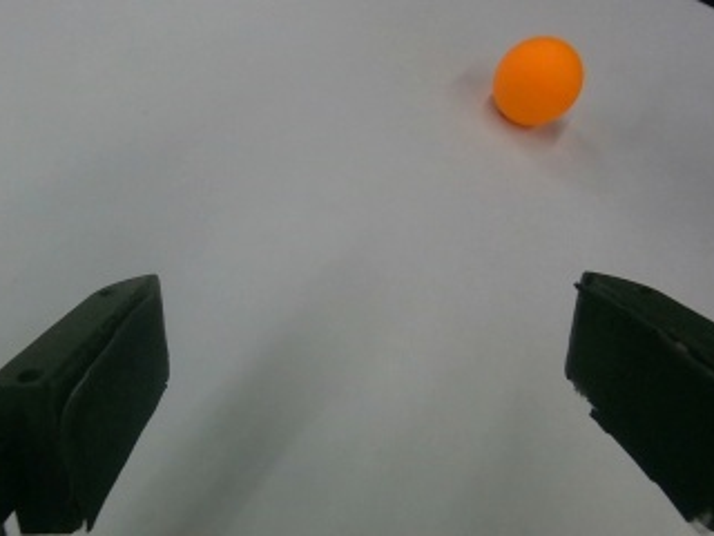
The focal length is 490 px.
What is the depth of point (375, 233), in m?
0.19
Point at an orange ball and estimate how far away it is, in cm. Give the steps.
Pixel: (541, 72)
Edge pixels: (508, 51), (566, 110)
Apparent size = √((566 − 508)² + (110 − 51)²) = 83 px
True size ≈ 3.8 cm
Distance from the camera = focal length × true size / apparent size = 490 × 3.8 / 83 = 22.4 cm
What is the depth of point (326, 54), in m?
0.24
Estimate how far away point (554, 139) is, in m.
0.24
